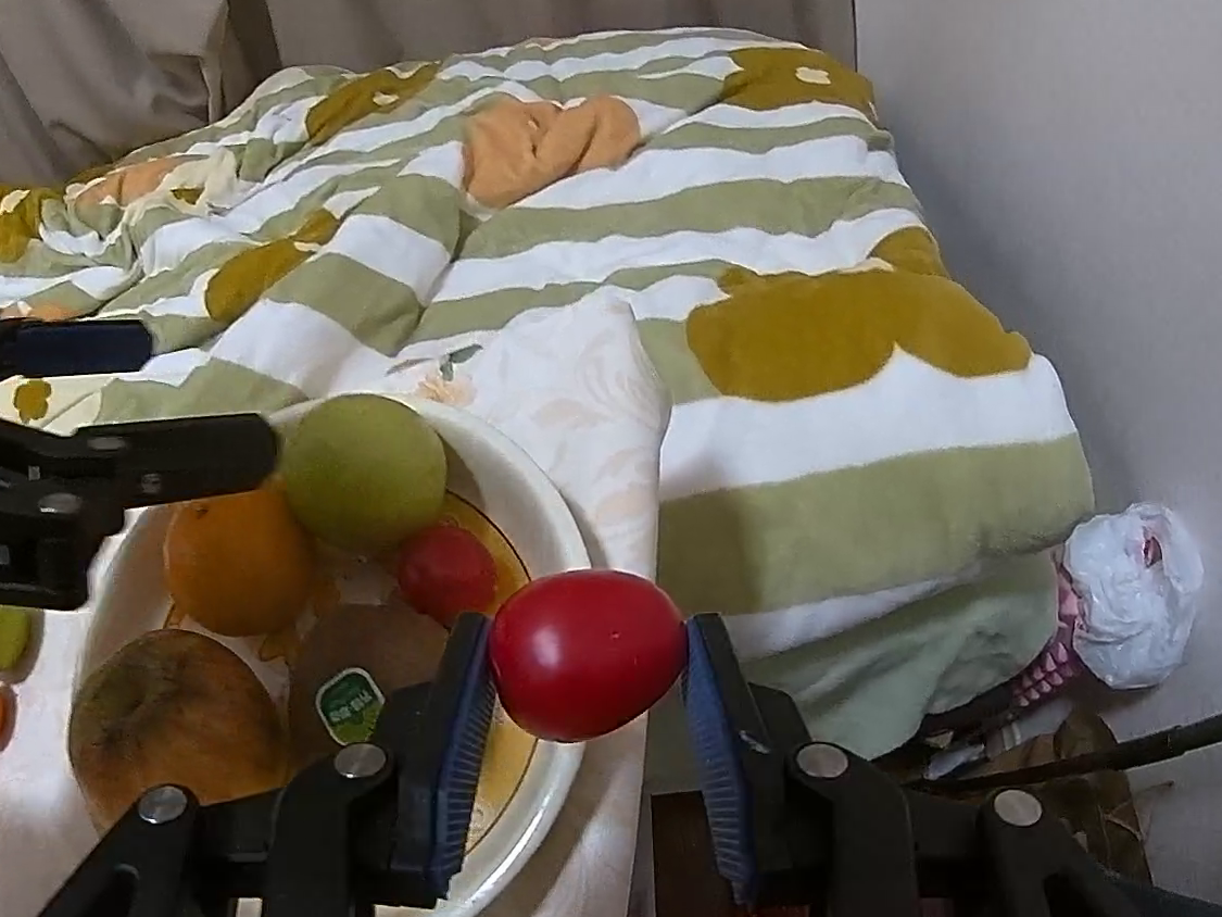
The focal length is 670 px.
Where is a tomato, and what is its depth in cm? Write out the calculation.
Location: (584, 649)
Endpoints: (569, 573), (610, 732)
Size in the image = √((610 − 569)² + (732 − 573)²) = 164 px
Real size ≈ 2.8 cm
Distance from the camera = focal length × real size / size in the image = 670 × 2.8 / 164 = 11.4 cm
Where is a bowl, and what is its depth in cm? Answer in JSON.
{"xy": [494, 473], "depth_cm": 21.7}
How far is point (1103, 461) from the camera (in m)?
0.519
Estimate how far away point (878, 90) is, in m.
0.905
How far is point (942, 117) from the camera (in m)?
0.719
